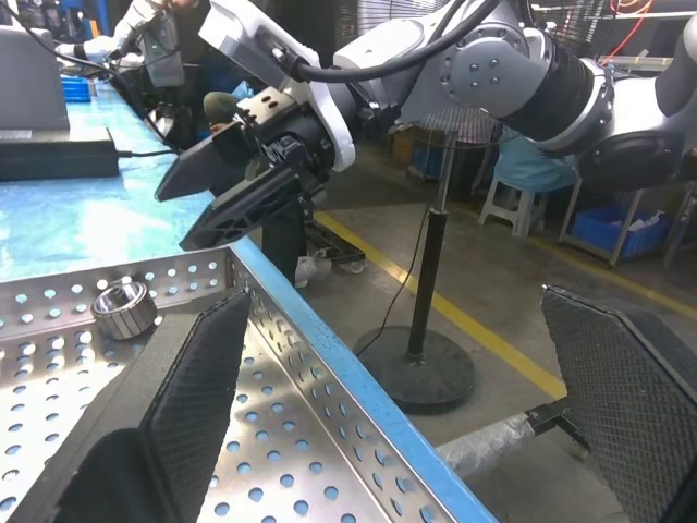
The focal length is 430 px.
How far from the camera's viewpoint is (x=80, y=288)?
293 millimetres

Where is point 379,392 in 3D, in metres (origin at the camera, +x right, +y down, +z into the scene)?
(0.021, 0.077, 0.260)

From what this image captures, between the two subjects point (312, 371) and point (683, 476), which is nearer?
point (683, 476)

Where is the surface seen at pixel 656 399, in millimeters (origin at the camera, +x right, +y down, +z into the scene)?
(49, 21, 66)

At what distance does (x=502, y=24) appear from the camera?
0.806 ft

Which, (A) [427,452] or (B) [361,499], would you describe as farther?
(A) [427,452]

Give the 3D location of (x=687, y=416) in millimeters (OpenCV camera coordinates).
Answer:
(49, 22, 61)

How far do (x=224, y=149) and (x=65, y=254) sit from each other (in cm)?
20.9

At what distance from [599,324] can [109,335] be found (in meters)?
0.282

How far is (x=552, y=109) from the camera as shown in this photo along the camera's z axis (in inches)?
10.87

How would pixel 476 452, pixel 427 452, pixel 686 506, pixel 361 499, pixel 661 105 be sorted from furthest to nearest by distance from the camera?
pixel 476 452 > pixel 661 105 > pixel 427 452 > pixel 361 499 > pixel 686 506

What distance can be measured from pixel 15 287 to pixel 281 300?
0.570 feet

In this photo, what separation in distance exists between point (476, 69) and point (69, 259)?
13.92 inches

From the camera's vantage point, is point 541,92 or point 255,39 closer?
point 255,39

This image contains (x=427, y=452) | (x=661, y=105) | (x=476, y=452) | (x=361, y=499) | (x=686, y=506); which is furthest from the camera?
(x=476, y=452)

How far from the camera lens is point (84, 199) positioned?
1.675 ft

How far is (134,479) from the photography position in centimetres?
6.1

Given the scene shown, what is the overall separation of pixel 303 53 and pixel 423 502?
0.207 m

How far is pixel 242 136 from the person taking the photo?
26.7cm

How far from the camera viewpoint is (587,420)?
84mm

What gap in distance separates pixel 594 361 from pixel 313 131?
0.201m

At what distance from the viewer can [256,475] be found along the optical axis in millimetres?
193

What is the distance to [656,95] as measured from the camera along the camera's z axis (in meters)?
0.269
